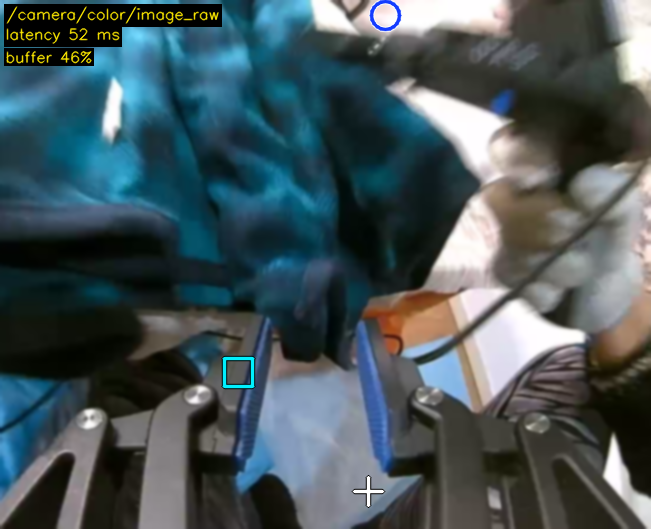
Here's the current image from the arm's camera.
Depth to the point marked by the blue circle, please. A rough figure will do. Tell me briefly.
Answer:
I'd say 1528 millimetres.
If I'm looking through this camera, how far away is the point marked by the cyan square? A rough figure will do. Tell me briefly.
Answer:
It's about 90 millimetres away.
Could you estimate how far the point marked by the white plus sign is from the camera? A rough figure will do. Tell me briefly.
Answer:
Depth: 600 millimetres.
